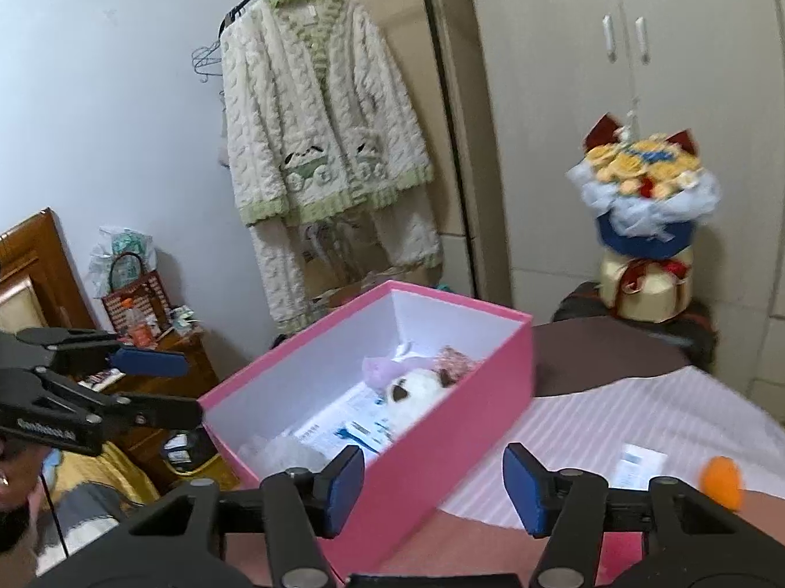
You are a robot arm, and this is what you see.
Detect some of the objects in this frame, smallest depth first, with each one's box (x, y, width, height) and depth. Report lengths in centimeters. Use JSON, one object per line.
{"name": "orange ball", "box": [700, 456, 43, 55], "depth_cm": 30.6}
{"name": "white card", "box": [608, 443, 59, 47], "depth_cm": 34.4}
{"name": "white plush toy", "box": [386, 369, 65, 70], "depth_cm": 38.4}
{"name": "pink object", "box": [433, 346, 43, 38], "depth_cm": 40.8}
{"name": "white card", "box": [288, 383, 102, 80], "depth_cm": 46.1}
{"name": "pink box", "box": [200, 282, 333, 295], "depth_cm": 46.3}
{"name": "pink object", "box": [361, 356, 75, 38], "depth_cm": 46.3}
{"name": "flower bouquet", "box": [567, 114, 153, 145], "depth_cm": 61.3}
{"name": "clear plastic bag", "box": [85, 226, 71, 72], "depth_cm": 109.5}
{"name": "brown woven basket", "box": [101, 251, 71, 85], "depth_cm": 115.3}

